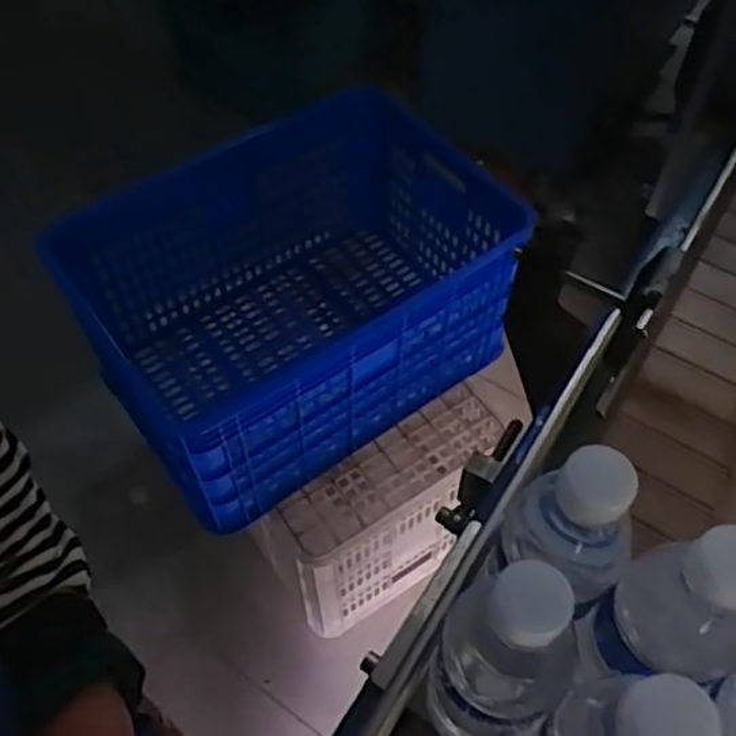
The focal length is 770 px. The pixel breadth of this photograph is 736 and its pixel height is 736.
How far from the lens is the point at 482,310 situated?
1143 millimetres

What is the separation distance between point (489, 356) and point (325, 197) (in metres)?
0.411

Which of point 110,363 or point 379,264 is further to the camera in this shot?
point 379,264

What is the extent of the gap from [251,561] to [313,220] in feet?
2.135

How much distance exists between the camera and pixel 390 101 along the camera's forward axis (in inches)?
50.36

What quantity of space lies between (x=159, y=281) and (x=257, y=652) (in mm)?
665

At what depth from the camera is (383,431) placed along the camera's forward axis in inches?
48.34

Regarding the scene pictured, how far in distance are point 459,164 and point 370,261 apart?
315mm

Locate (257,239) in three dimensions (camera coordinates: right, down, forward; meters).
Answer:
(-0.185, -0.215, 1.284)

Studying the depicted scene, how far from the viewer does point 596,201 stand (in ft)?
5.608

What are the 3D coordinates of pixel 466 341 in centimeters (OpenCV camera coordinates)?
(15.7, -4.2, 122.6)

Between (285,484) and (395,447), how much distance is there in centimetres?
18.7

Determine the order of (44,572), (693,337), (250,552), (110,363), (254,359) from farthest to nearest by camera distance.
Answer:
(250,552)
(254,359)
(110,363)
(693,337)
(44,572)

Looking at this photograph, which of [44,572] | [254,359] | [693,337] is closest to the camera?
[44,572]

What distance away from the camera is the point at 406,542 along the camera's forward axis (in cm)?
127.0

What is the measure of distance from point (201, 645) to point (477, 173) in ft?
3.005

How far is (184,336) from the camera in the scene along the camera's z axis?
134.3cm

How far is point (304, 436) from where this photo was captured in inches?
42.94

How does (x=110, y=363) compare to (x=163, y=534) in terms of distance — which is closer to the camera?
(x=110, y=363)

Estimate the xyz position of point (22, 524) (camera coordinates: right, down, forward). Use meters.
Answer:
(-0.187, 0.085, 0.415)

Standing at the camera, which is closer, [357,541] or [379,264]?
[357,541]

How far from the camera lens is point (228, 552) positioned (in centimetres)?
146.4

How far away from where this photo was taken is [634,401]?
59.0 cm
